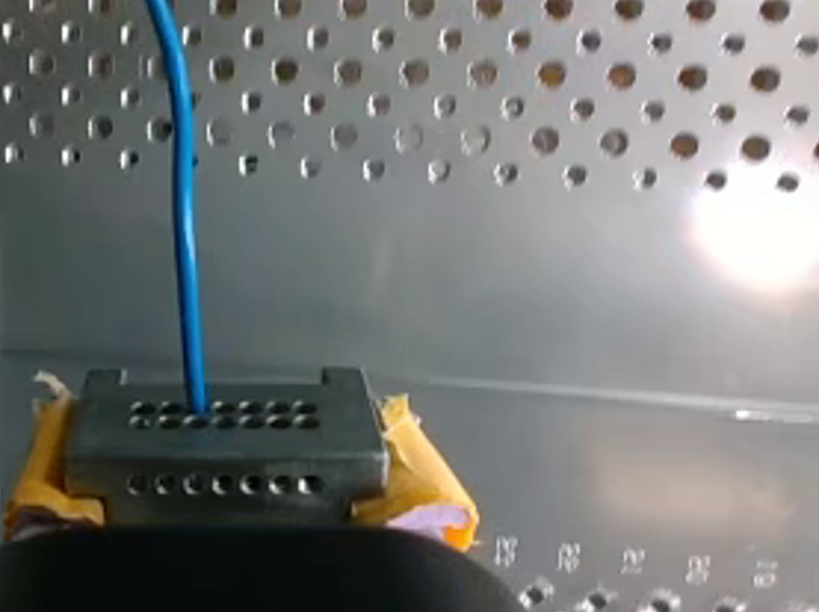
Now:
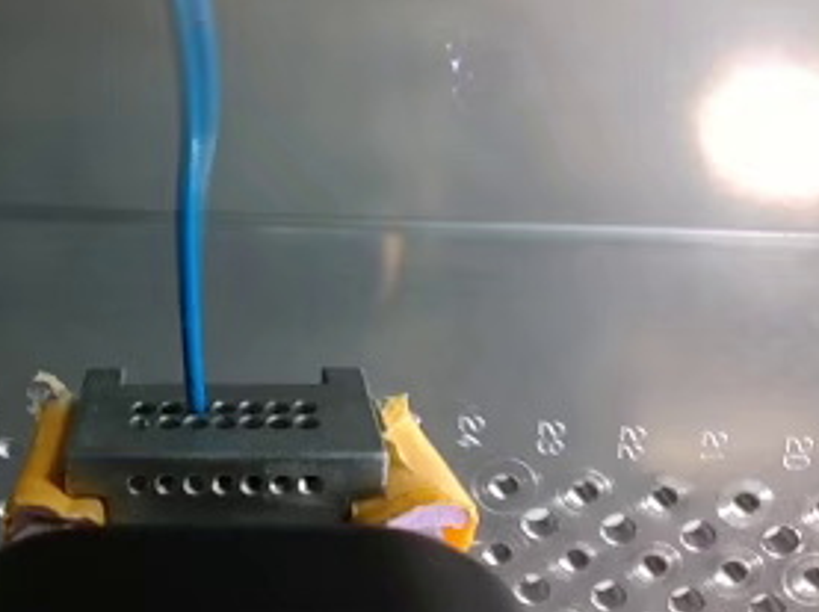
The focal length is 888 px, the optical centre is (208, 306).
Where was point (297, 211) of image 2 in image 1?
[304, 364]
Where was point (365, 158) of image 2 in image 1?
[357, 327]
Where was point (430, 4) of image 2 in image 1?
[406, 218]
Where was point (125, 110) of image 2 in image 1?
[174, 284]
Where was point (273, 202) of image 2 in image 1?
[286, 357]
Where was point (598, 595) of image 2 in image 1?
out of view
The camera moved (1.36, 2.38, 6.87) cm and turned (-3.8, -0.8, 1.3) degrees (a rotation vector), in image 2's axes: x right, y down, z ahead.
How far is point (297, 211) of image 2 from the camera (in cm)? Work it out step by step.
In image 1: (304, 364)
Lens distortion: small
With the camera's turn undone = (304, 364) rotated by (3.8, 0.8, -1.3) degrees = (317, 303)
Parallax in y = 303 - 211 = 92 px
Pixels from centre = 303 - 306 = -3 px
Depth = (focal length · move down - pixels from centre · move ahead) / parallax = (888 · 2.38 - (-3) · 6.87) / 92 = (2113.44 - (-20.61)) / 92 = 2134.05 / 92 = 23.2 cm
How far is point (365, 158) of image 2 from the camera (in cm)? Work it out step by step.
In image 1: (357, 327)
Lens distortion: small
With the camera's turn undone = (357, 327) rotated by (3.8, 0.8, -1.3) degrees = (370, 265)
Parallax in y = 265 - 158 = 107 px
Pixels from centre = 265 - 306 = -41 px
Depth = (focal length · move down - pixels from centre · move ahead) / parallax = (888 · 2.38 - (-41) · 6.87) / 107 = (2113.44 - (-281.67)) / 107 = 2395.11 / 107 = 22.4 cm
